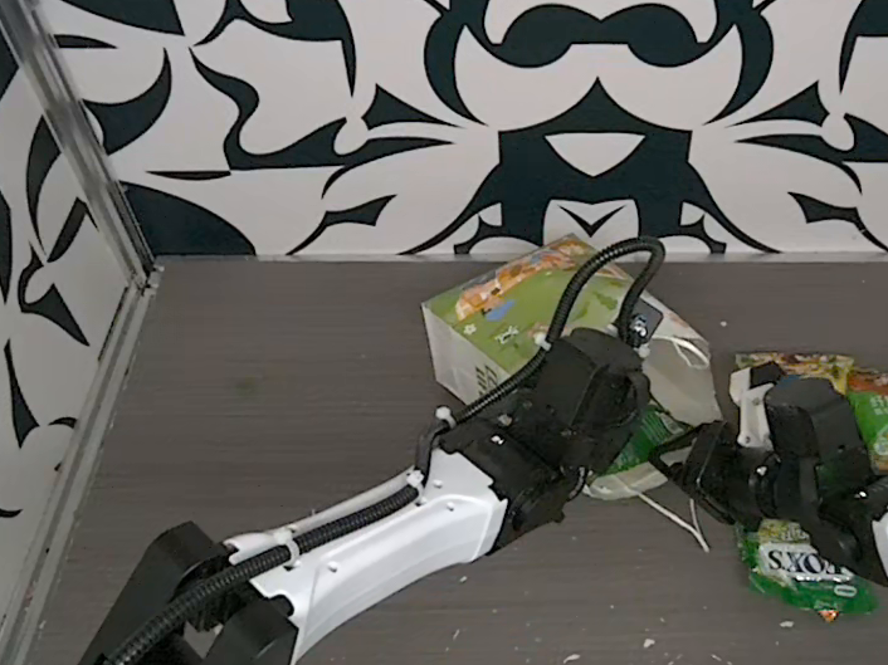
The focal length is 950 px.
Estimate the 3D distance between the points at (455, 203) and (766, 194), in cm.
39.6
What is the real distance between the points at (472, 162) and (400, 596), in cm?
71.2
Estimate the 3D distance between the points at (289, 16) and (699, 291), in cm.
60.4
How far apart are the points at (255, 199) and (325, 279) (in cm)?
13.2
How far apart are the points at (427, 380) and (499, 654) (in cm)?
32.2
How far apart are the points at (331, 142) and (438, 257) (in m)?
0.211
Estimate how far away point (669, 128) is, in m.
1.139
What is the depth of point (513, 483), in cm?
61.2
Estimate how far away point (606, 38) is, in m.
1.031
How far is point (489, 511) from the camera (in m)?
0.597
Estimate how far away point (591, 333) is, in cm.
70.1
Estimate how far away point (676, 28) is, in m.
1.033
